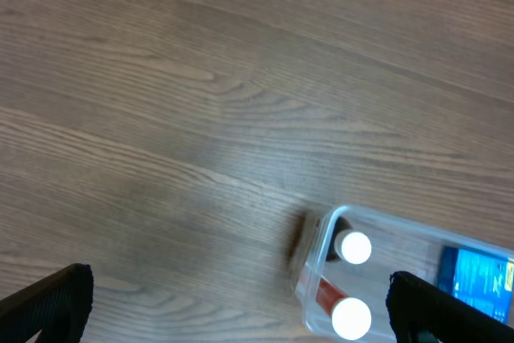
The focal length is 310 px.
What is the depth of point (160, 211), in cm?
38.7
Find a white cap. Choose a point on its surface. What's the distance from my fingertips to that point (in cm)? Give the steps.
Where the fingertips would meet: at (236, 282), depth ≈ 9.5 cm
White cap: at (350, 314), depth ≈ 26.3 cm
Forward = object depth − fingertip depth = 26.3 − 9.5 = 16.8 cm
Right of the fingertips ≈ 9.6 cm
Down from the fingertips ≈ 8.8 cm
Distance = √(forward² + right² + down²) = √(16.8² + 9.6² + 8.8²) = 21.3 cm
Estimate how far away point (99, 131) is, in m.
0.385
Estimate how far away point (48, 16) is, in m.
0.388
